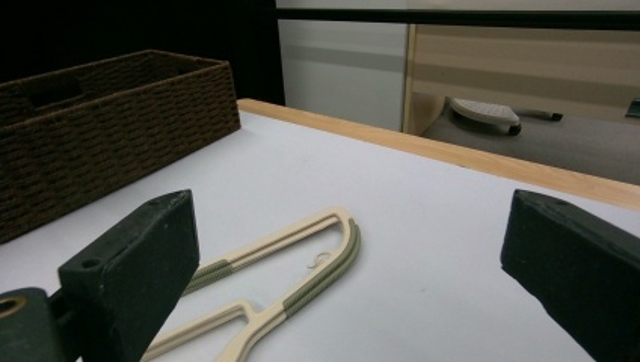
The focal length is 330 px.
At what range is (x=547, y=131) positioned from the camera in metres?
1.728

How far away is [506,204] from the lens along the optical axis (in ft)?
1.232

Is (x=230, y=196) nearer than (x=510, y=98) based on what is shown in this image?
Yes

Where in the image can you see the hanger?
[322,282]

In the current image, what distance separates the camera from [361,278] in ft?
0.991

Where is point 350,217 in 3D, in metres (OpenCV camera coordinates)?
(0.034, 0.040, 0.352)

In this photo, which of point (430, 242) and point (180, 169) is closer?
point (430, 242)

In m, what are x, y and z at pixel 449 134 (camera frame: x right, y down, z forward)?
(0.703, -0.248, 1.777)

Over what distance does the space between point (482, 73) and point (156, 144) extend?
4.239 ft

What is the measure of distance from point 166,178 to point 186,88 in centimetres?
13.9

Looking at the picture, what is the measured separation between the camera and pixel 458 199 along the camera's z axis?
1.272 ft

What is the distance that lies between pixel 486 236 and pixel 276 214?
0.750ft

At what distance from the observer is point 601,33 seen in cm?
104.8

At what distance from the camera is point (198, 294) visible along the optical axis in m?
0.299

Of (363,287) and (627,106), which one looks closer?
(363,287)

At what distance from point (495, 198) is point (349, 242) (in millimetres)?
191

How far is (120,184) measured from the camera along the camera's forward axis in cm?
44.9

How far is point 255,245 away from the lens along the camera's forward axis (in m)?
0.340
